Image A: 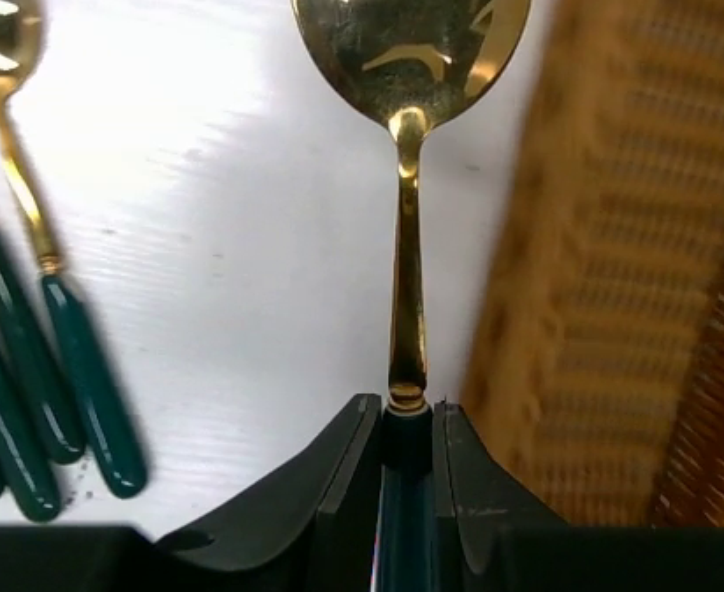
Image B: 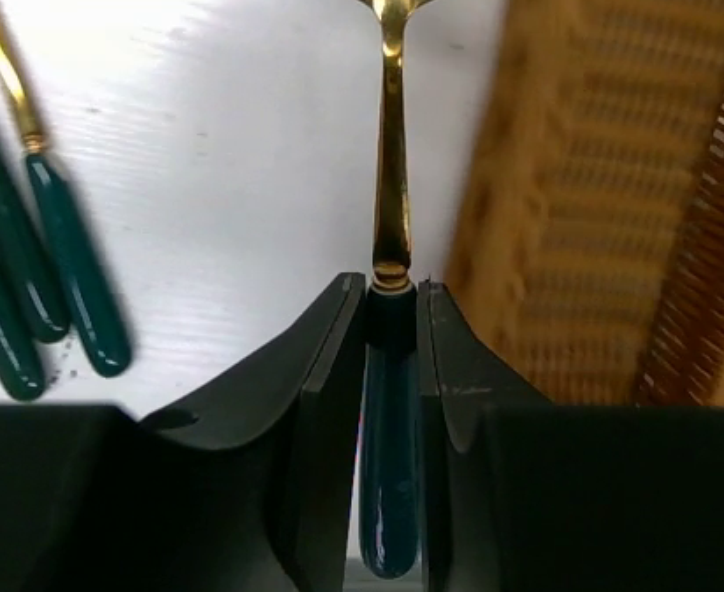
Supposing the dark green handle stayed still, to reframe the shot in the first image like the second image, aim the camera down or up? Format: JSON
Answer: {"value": "down"}
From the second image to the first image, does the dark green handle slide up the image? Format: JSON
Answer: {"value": "no"}
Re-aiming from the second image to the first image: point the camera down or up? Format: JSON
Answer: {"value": "up"}
